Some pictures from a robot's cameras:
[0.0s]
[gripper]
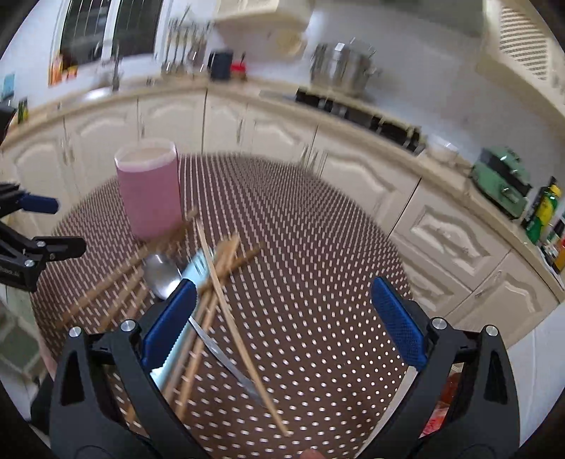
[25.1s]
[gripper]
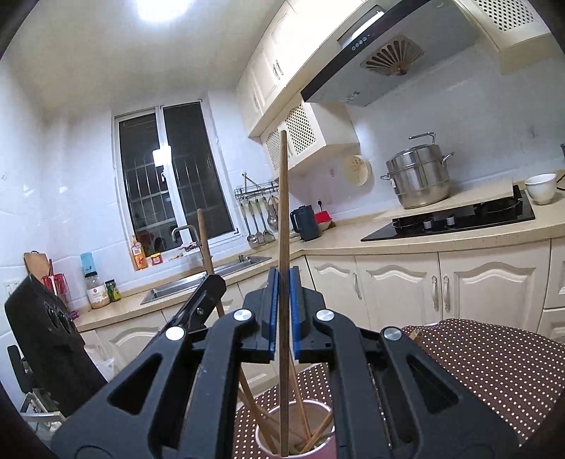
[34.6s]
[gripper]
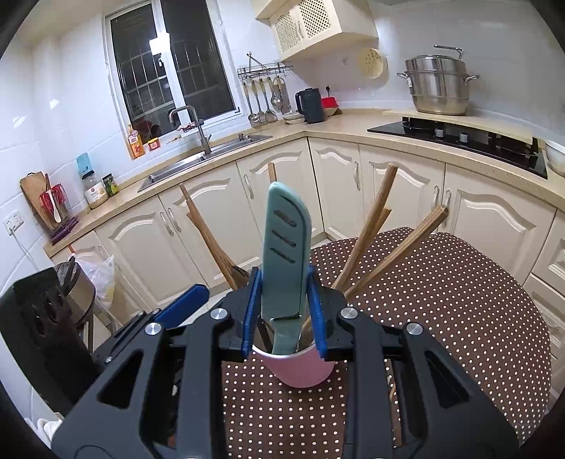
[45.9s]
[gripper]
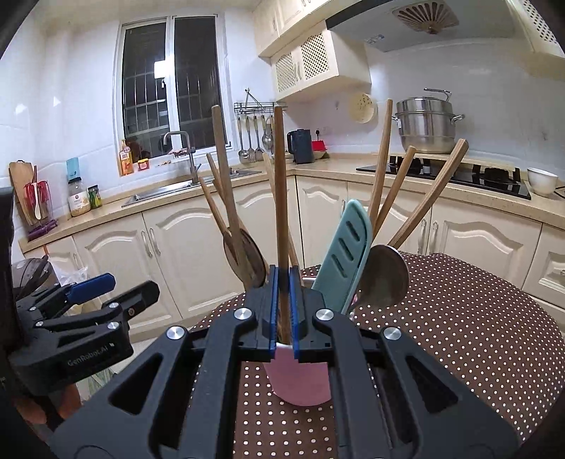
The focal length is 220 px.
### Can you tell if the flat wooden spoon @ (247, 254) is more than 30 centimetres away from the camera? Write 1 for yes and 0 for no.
0

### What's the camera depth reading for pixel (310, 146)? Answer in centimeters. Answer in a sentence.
The distance from the camera to pixel (310, 146) is 137.2 centimetres.

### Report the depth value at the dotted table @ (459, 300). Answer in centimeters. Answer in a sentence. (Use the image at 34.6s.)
From where the picture was taken, the dotted table @ (459, 300) is about 21.5 centimetres away.

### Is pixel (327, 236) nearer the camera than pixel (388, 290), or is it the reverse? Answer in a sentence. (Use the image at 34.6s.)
Of pixel (388, 290) and pixel (327, 236), the one nearer the lens is pixel (388, 290).

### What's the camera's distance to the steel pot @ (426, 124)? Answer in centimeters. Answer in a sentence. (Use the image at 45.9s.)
Relative to the camera, the steel pot @ (426, 124) sits at a depth of 66.3 centimetres.

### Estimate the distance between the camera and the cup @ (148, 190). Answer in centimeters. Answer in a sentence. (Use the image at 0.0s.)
The cup @ (148, 190) lies at roughly 21.2 centimetres from the camera.

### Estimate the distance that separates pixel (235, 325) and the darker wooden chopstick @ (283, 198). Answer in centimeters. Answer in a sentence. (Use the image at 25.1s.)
From pixel (235, 325) to the darker wooden chopstick @ (283, 198) it is 8.6 centimetres.

